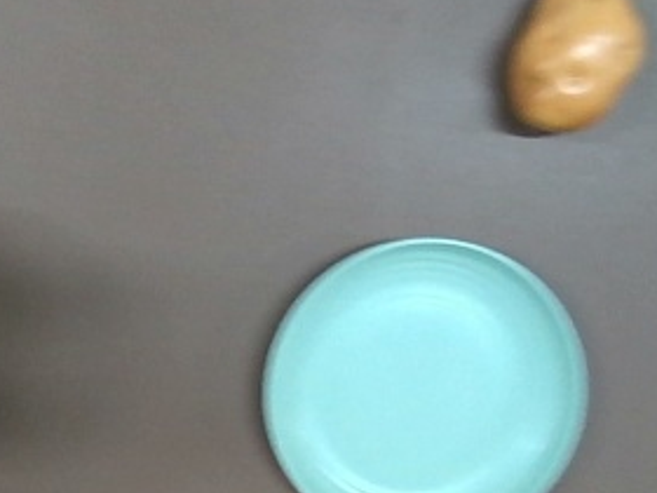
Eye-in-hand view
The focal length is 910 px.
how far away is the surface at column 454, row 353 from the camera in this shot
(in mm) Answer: 582
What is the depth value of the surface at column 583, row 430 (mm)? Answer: 601
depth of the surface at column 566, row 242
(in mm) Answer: 591
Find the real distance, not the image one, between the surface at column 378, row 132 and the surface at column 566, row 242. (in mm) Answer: 139
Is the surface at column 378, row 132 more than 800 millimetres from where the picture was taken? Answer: No.
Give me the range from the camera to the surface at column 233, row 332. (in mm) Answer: 580
